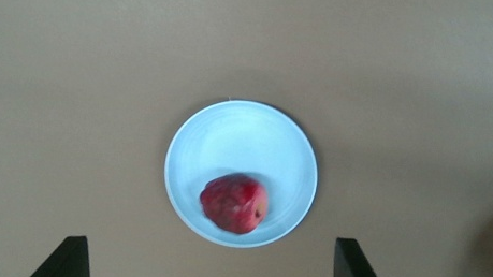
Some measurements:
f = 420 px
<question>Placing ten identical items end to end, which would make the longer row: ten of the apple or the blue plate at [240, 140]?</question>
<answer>the blue plate</answer>
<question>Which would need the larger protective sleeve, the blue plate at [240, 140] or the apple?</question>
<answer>the blue plate</answer>
